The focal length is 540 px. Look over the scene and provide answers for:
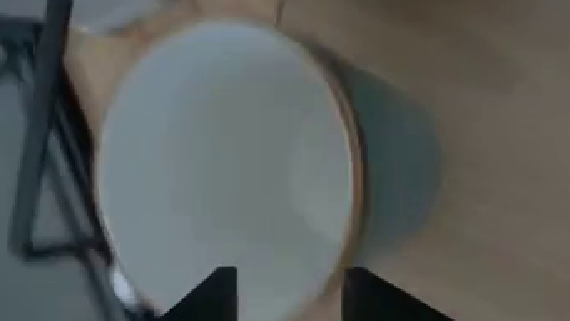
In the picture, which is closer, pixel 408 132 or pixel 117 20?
pixel 408 132

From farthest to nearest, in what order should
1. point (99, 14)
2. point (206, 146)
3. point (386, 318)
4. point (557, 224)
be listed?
point (99, 14) > point (557, 224) > point (206, 146) > point (386, 318)

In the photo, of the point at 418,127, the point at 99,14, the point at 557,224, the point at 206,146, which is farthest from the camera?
the point at 99,14

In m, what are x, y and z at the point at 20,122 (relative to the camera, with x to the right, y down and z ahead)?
(-0.917, -0.131, 1.834)

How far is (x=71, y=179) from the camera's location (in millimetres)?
399

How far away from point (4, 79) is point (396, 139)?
77.36 inches

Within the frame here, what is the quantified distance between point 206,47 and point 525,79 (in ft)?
0.413

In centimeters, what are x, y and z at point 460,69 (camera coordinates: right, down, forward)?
(6.9, -3.6, 22.1)

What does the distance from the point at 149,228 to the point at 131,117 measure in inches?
1.32

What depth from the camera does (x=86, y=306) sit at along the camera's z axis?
5.591 ft

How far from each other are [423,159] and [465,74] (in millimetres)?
37

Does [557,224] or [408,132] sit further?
[408,132]

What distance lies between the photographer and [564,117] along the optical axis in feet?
0.663

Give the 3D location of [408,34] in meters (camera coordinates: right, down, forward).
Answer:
(0.051, -0.052, 0.232)

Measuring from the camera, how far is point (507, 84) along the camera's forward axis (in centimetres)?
21.3

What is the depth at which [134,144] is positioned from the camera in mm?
162

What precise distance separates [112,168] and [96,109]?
0.254m

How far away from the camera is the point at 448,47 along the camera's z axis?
22.4 cm

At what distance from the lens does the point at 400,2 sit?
23.6 cm

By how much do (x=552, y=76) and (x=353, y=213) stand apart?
0.386 feet

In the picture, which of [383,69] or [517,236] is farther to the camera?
[383,69]

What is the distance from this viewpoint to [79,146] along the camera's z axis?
39.6cm

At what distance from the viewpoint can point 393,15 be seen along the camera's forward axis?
23.6cm
